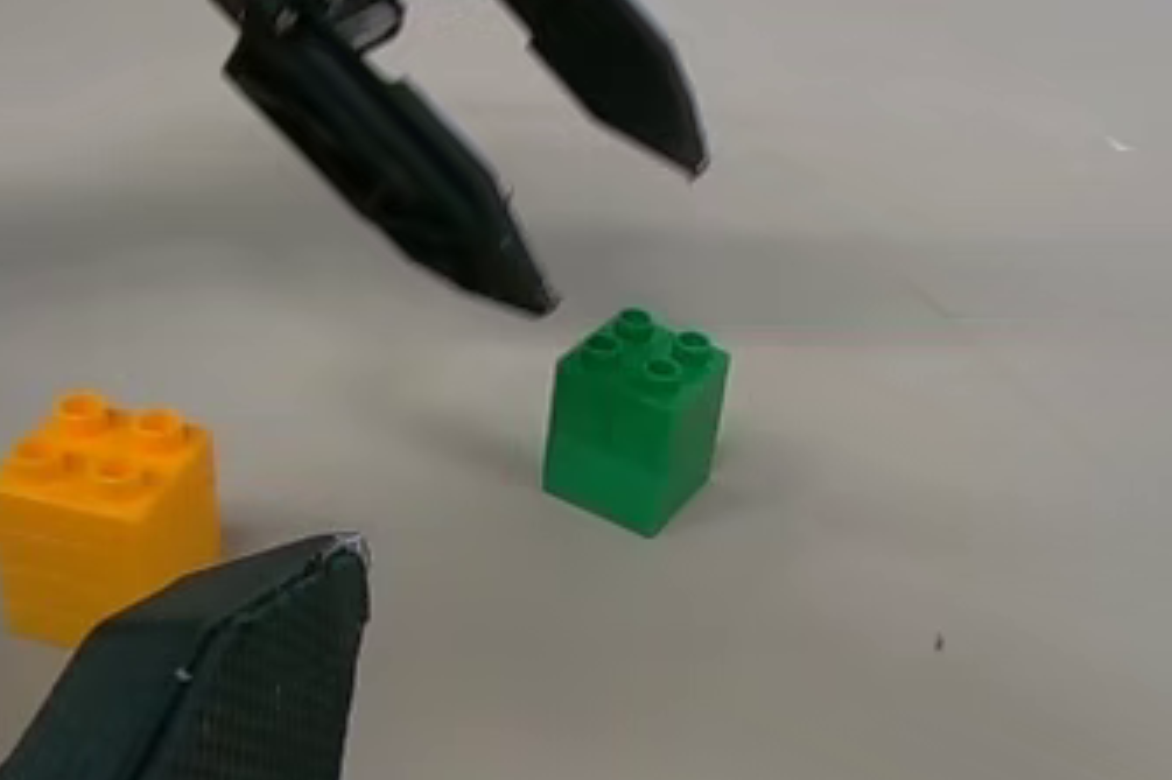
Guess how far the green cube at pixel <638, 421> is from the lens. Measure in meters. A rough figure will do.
Estimated at 0.30 m.

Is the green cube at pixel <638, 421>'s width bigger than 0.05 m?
No.

